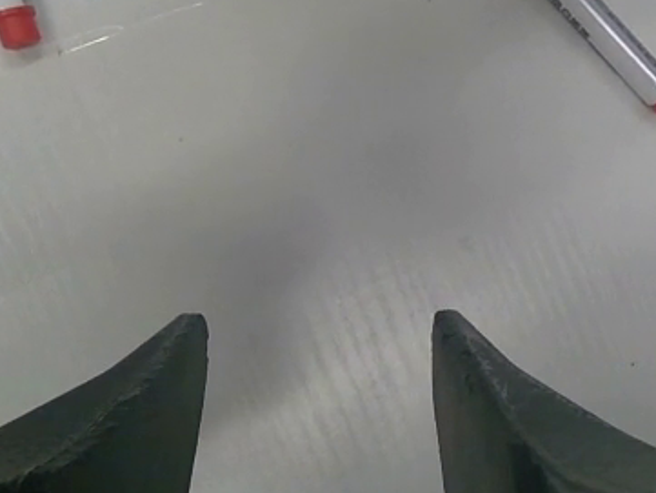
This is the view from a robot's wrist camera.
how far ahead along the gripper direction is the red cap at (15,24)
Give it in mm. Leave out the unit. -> 59
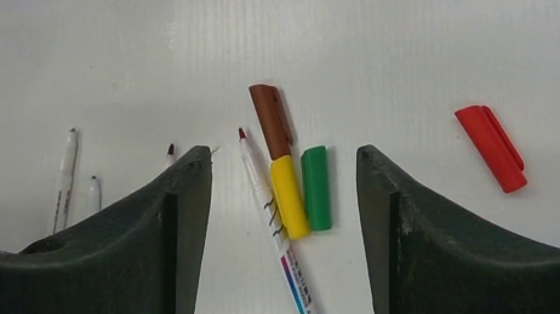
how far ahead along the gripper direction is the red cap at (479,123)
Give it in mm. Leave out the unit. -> 45
